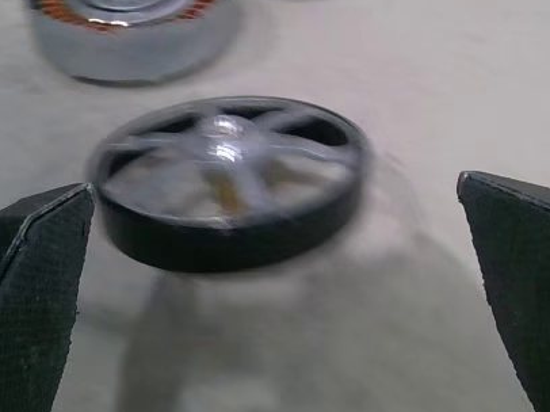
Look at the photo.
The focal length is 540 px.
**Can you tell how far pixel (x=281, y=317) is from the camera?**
14.3 cm

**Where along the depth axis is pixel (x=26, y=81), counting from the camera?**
21.2 cm

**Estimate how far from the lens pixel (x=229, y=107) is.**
15.2 cm

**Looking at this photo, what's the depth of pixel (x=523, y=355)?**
8.6 cm

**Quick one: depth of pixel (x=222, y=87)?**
22.1 cm

